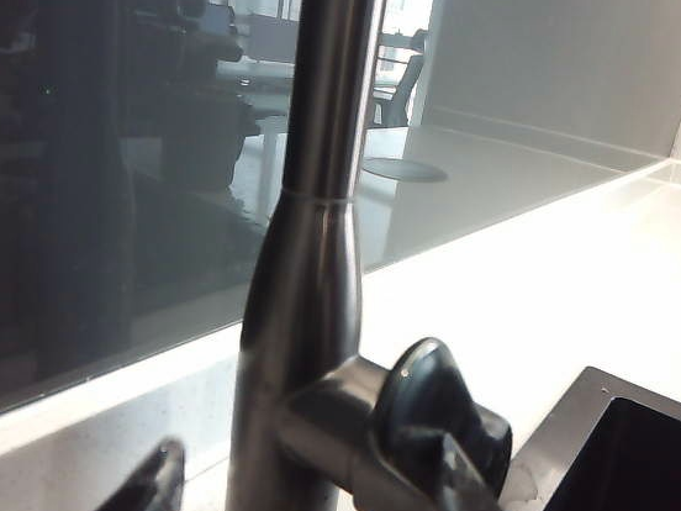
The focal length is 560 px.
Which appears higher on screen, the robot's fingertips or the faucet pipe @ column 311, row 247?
the faucet pipe @ column 311, row 247

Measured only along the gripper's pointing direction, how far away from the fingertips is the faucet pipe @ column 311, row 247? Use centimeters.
7.6 centimeters

